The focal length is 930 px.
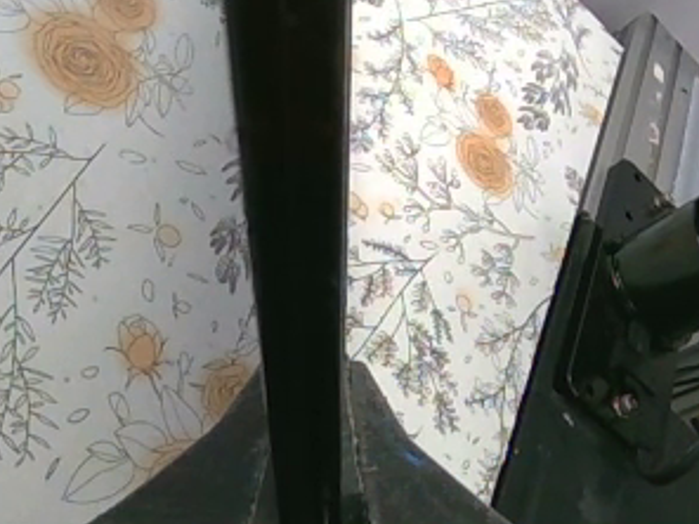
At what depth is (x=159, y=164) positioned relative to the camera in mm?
350

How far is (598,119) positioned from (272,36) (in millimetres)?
571

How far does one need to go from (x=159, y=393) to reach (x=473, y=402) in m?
0.15

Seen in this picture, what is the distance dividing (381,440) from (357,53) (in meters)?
0.38

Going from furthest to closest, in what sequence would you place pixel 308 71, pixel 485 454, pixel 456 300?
pixel 456 300
pixel 485 454
pixel 308 71

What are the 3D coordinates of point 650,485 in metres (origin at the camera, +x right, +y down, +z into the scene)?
(0.146, 0.108, 0.450)

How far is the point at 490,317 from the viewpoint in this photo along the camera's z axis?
432 mm

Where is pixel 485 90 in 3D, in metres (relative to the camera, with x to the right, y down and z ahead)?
(0.076, -0.096, 0.521)

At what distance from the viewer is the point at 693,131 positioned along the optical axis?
26.35 inches

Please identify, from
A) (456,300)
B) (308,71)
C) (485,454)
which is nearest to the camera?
(308,71)

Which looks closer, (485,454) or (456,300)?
(485,454)

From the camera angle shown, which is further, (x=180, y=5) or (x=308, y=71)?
(x=180, y=5)

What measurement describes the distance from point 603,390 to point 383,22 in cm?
22.0

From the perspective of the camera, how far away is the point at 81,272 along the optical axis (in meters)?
0.31

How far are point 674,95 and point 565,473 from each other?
367mm

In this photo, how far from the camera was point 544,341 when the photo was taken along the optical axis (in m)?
0.45

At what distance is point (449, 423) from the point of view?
38.4 cm

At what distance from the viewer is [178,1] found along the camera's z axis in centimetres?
39.7

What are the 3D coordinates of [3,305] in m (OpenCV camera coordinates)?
(-0.108, 0.014, 0.285)

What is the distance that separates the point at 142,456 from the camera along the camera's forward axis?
29.1 centimetres

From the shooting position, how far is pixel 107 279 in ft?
1.03

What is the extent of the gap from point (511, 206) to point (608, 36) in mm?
239
